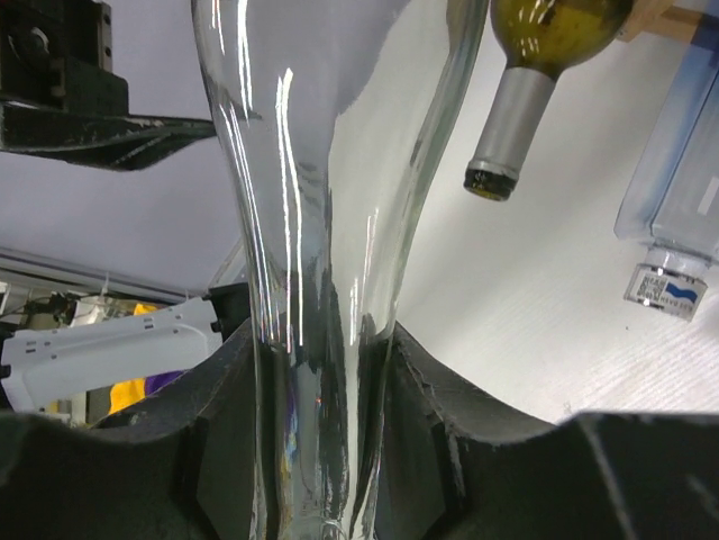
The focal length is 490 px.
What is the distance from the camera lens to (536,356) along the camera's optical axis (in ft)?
1.30

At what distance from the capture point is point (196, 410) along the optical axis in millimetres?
77

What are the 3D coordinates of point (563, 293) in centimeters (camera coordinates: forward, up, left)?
(39.1, -1.8, -15.9)

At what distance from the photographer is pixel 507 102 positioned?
0.27m

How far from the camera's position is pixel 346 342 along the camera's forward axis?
0.11 m

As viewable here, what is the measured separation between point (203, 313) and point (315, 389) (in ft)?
1.35

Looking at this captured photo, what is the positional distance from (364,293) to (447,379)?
27 millimetres

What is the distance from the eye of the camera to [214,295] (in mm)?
518

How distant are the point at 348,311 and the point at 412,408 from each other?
1.22 inches

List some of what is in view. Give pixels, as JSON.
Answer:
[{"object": "clear bottle", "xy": [326, 169]}]

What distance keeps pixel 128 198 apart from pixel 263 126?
702 millimetres

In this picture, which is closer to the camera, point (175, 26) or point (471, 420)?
point (471, 420)

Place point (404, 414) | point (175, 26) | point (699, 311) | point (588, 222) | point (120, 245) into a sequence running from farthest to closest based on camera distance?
point (120, 245)
point (175, 26)
point (588, 222)
point (699, 311)
point (404, 414)

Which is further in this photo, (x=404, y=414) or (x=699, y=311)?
(x=699, y=311)

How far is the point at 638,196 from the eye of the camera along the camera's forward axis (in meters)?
0.28

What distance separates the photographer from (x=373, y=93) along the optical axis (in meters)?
0.10

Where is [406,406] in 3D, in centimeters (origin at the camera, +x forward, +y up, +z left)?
(9.2, -2.6, -0.9)

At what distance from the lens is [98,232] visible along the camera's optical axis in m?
0.73
